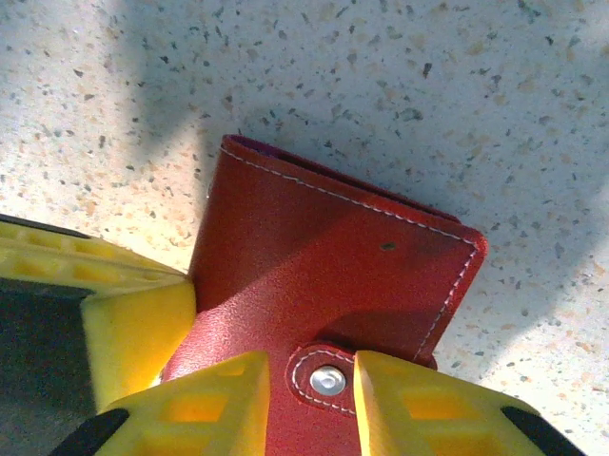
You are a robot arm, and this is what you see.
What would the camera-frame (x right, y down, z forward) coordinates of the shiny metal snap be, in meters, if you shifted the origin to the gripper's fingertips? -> (0.004, 0.006, 0.009)
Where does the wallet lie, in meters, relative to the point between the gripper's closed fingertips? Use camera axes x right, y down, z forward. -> (0.002, -0.026, 0.005)
